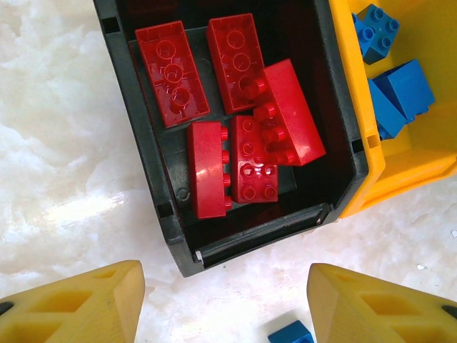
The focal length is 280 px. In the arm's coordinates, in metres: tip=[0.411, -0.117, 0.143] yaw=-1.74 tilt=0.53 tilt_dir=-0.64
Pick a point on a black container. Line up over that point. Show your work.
Black container: at (295, 30)
Spot straight below the gripper: (184, 221)
Gap right in the image: about 0.062 m
Gap up in the image: about 0.125 m
Image right, in the arm's axes = (cos(yaw), sin(yaw)) = (cos(-1.74), sin(-1.74)) = (-0.168, -0.986)
Image up, in the arm's axes = (-sin(yaw), cos(yaw)) = (0.986, -0.168)
Move = gap right * image right + gap up * image up = 0.062 * (-0.168, -0.986) + 0.125 * (0.986, -0.168) = (0.113, -0.082) m
Goal = tip + move = (0.411, -0.117) + (0.113, -0.082) = (0.524, -0.199) m
Length of the move = sqrt(0.113^2 + (-0.082)^2) = 0.140 m
Already lined up (within 0.02 m)? 0.140 >= 0.02, so no
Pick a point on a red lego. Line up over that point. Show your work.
Red lego: at (162, 43)
Spot straight below the gripper: (184, 221)
Gap right in the image: about -0.019 m
Gap up in the image: about 0.122 m
Image right, in the arm's axes = (cos(yaw), sin(yaw)) = (cos(-1.74), sin(-1.74)) = (-0.168, -0.986)
Image up, in the arm's axes = (-sin(yaw), cos(yaw)) = (0.986, -0.168)
Move = gap right * image right + gap up * image up = -0.019 * (-0.168, -0.986) + 0.122 * (0.986, -0.168) = (0.123, -0.002) m
Goal = tip + move = (0.411, -0.117) + (0.123, -0.002) = (0.534, -0.119) m
Length of the move = sqrt(0.123^2 + (-0.002)^2) = 0.123 m
Already lined up (within 0.02 m)? 0.123 >= 0.02, so no
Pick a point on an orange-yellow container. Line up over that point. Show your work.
Orange-yellow container: at (413, 160)
Spot straight below the gripper: (184, 221)
Gap right in the image: about 0.183 m
Gap up in the image: about 0.047 m
Image right, in the arm's axes = (cos(yaw), sin(yaw)) = (cos(-1.74), sin(-1.74)) = (-0.168, -0.986)
Image up, in the arm's axes = (-sin(yaw), cos(yaw)) = (0.986, -0.168)
Move = gap right * image right + gap up * image up = 0.183 * (-0.168, -0.986) + 0.047 * (0.986, -0.168) = (0.016, -0.188) m
Goal = tip + move = (0.411, -0.117) + (0.016, -0.188) = (0.427, -0.305) m
Length of the move = sqrt(0.016^2 + (-0.188)^2) = 0.189 m
Already lined up (within 0.02 m)? 0.189 >= 0.02, so no
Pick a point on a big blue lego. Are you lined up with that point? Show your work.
Big blue lego: at (405, 86)
Spot straight below the gripper: (184, 221)
Gap right in the image: about 0.167 m
Gap up in the image: about 0.106 m
Image right, in the arm's axes = (cos(yaw), sin(yaw)) = (cos(-1.74), sin(-1.74)) = (-0.168, -0.986)
Image up, in the arm's axes = (-sin(yaw), cos(yaw)) = (0.986, -0.168)
Move = gap right * image right + gap up * image up = 0.167 * (-0.168, -0.986) + 0.106 * (0.986, -0.168) = (0.076, -0.182) m
Goal = tip + move = (0.411, -0.117) + (0.076, -0.182) = (0.487, -0.299) m
Length of the move = sqrt(0.076^2 + (-0.182)^2) = 0.197 m
Lined up (within 0.02 m)? 0.197 >= 0.02, so no
